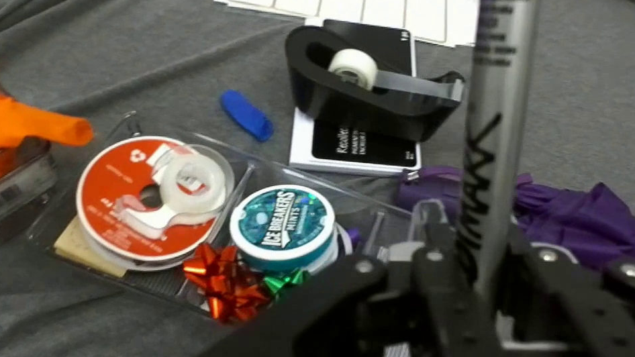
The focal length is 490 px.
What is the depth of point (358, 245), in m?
0.423
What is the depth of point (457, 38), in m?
0.596
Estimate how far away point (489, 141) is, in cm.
12.4
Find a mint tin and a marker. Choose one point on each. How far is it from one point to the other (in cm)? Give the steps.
Mint tin: pixel (282, 228), depth ≈ 36.4 cm
Marker: pixel (501, 93), depth ≈ 11.9 cm
Gap in the image plane ≈ 11.4 cm
Depth gap = 36.4 - 11.9 = 24.5 cm
Straight-line distance = sqrt(gap in the image plane^2 + depth gap^2) = sqrt(11.4^2 + 24.5^2) = 27.0 cm
